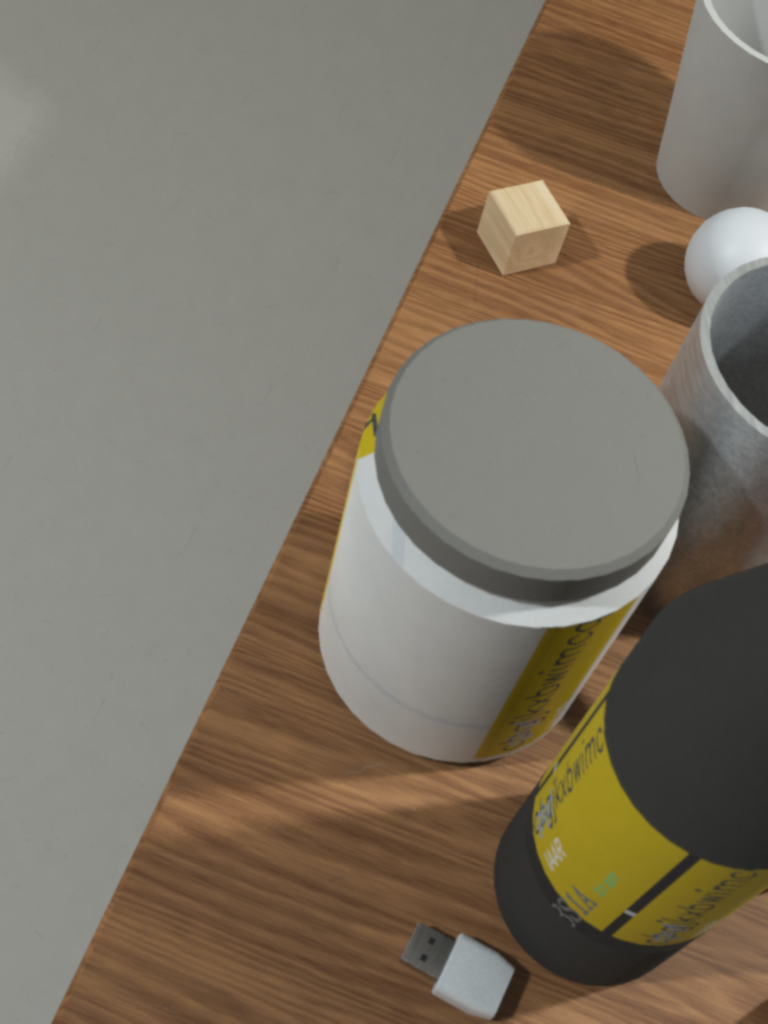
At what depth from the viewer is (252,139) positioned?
4.695 ft

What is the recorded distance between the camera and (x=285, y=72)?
4.903ft

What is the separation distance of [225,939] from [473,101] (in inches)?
50.89

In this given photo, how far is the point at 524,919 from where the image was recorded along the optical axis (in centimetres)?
37.6

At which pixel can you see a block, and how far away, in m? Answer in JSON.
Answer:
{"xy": [522, 227], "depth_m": 0.509}

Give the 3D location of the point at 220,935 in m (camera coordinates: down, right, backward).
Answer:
(0.121, -0.047, -0.377)

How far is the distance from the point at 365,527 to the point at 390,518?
0.40 inches

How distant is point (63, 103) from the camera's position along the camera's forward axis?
1416mm

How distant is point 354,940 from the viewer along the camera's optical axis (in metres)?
0.382

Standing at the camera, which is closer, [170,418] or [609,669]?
[609,669]

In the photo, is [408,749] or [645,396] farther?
[408,749]

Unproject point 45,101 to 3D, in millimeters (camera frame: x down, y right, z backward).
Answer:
(-438, -361, -1414)

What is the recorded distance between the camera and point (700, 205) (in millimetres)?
556

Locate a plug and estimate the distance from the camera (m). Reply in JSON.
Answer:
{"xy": [459, 970], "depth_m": 0.373}

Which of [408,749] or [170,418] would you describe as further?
[170,418]

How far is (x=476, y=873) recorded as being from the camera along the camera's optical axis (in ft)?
1.306

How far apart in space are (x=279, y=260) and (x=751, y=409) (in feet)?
3.073

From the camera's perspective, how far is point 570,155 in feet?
1.870

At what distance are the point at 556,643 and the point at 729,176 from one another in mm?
275
